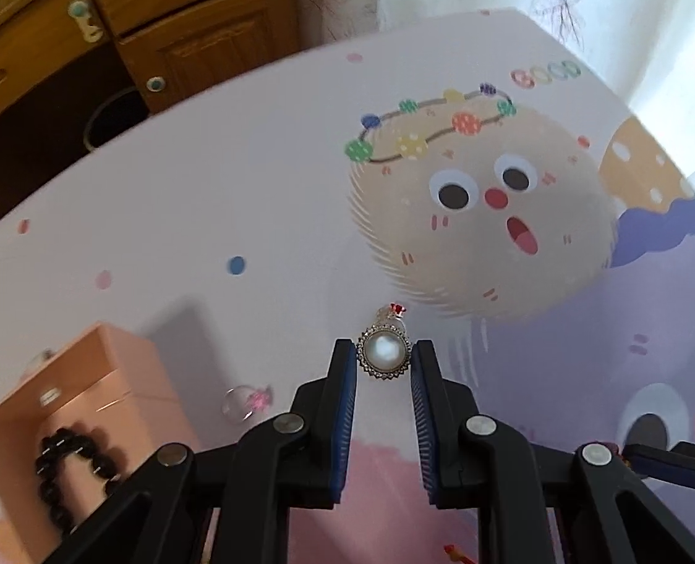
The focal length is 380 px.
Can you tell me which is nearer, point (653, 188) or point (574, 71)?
point (653, 188)

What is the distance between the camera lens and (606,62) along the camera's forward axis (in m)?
0.24

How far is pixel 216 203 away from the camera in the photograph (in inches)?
8.49

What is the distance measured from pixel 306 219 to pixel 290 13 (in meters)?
0.62

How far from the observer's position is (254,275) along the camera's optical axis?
0.656 feet

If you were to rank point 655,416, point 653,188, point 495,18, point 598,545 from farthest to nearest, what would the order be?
1. point 495,18
2. point 653,188
3. point 655,416
4. point 598,545

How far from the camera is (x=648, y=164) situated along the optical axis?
220 millimetres

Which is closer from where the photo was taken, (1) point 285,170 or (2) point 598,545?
(2) point 598,545

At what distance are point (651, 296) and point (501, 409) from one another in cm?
12.9

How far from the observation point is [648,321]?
0.18 meters

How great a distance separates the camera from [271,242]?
20.6 centimetres

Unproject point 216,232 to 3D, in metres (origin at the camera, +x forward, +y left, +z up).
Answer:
(0.209, 0.076, 0.027)

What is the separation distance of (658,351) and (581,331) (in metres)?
0.06

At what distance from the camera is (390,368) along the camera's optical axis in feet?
0.42

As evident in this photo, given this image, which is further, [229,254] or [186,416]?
[229,254]

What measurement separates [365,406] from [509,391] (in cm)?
7.2

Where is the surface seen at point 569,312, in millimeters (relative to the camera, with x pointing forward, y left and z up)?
(187, -123, -19)

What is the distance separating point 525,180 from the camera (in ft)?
0.71

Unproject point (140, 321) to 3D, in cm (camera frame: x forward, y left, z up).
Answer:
(19.3, 11.7, -2.4)

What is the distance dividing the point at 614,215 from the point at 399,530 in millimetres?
231

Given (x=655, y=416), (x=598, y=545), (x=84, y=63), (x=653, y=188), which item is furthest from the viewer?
(x=84, y=63)

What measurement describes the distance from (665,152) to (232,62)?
0.73 m

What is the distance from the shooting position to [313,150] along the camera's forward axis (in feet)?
0.74
